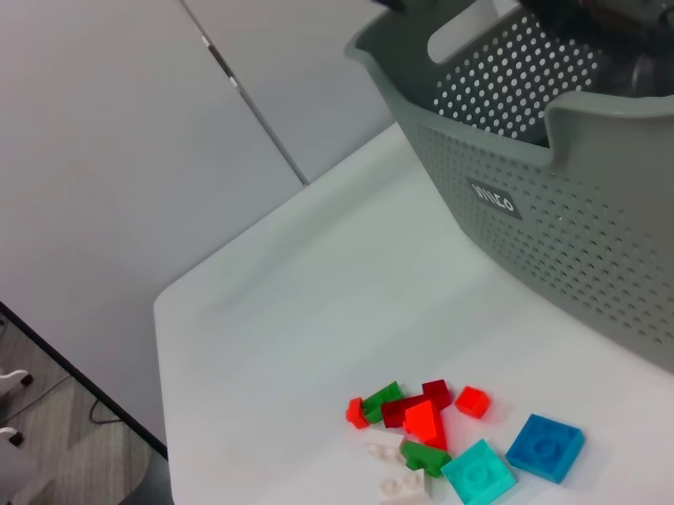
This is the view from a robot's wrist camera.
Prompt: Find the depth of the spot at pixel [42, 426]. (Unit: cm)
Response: 247.5 cm.

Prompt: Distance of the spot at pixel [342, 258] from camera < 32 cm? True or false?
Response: False.

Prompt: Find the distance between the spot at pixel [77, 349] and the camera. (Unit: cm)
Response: 84.5 cm.

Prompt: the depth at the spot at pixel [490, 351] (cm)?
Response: 44.6 cm.

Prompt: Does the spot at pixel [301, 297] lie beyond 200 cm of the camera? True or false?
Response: False.

